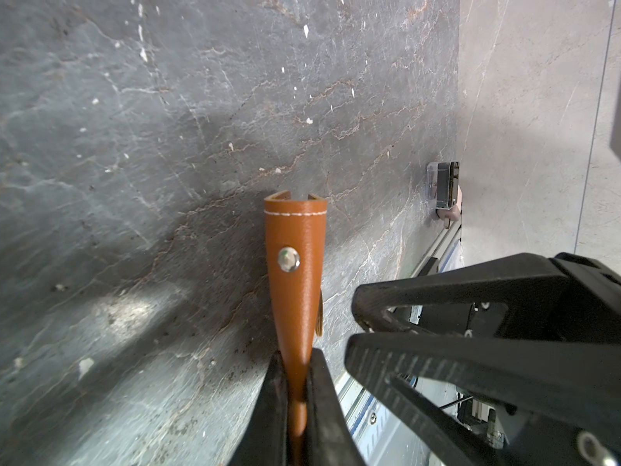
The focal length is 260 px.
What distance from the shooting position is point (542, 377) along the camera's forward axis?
0.070 meters

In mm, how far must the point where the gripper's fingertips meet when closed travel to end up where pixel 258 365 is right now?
62

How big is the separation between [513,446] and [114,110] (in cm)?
17.0

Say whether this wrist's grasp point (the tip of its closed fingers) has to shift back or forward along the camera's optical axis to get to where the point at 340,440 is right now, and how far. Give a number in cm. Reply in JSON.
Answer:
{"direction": "back", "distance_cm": 3.2}

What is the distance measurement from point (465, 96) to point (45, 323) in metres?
0.615

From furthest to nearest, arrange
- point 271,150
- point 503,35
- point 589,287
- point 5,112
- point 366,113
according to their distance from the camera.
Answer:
point 503,35 → point 366,113 → point 271,150 → point 589,287 → point 5,112

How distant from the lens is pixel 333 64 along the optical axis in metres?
0.172

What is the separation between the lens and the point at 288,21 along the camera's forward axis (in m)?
0.137

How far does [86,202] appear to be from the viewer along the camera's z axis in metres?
0.080

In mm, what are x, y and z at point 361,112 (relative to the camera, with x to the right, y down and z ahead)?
(40, -91, 207)

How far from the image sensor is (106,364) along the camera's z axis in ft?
0.296

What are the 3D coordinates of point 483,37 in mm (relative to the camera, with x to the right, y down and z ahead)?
(296, -315, 448)

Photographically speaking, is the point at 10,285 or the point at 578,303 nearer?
the point at 10,285

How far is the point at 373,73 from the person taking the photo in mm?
216

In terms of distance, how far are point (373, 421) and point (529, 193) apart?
0.467 m

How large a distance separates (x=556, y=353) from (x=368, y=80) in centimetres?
20.1

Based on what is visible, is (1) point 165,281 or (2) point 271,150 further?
(2) point 271,150

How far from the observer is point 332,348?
0.689 ft

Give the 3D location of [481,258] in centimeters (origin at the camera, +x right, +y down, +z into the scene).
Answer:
(36.4, 4.9, 57.8)

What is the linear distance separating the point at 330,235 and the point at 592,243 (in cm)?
53.5

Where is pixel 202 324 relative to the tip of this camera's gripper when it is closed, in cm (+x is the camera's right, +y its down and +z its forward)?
(-4.4, -0.8, 2.1)

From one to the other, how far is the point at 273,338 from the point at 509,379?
0.113 m

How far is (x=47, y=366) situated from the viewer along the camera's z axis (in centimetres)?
7.8

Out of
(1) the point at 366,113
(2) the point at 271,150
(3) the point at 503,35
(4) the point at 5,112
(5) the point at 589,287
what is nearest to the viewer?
(4) the point at 5,112

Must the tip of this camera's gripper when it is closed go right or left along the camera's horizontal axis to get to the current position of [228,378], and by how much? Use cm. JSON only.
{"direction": "left", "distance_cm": 3.6}

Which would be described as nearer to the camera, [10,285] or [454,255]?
[10,285]

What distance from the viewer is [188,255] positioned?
0.355ft
